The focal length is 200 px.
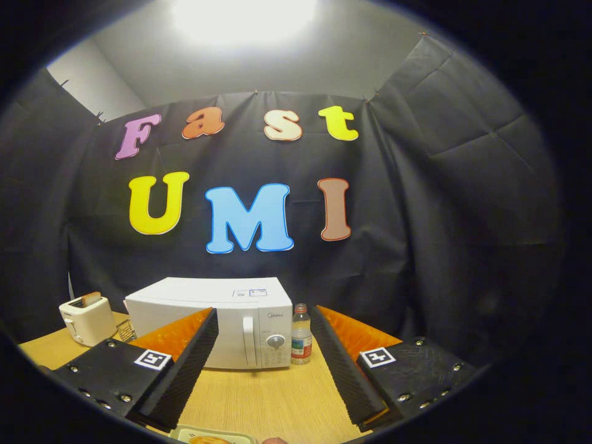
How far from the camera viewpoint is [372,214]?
0.808 m

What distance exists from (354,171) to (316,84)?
0.825 m

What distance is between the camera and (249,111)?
84.2cm

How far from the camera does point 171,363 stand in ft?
0.182

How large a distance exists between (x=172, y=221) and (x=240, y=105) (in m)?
0.739

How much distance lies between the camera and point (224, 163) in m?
0.787

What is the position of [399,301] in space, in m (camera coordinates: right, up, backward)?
(0.460, -0.378, -0.722)

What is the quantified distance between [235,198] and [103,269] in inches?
29.44

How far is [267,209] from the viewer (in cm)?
78.1

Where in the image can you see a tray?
(215, 437)

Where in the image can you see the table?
(267, 401)

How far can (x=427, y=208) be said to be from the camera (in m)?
0.688

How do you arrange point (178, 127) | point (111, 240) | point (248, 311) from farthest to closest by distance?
1. point (178, 127)
2. point (111, 240)
3. point (248, 311)

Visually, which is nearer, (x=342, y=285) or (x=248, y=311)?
(x=248, y=311)

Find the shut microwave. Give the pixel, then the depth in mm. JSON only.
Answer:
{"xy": [224, 327], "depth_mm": 341}

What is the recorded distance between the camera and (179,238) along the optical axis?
711 mm

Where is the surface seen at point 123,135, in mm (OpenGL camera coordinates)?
(-930, 584, -717)

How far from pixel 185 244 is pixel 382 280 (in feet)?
2.692

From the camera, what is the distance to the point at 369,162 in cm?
84.1

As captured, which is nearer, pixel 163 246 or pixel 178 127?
pixel 163 246
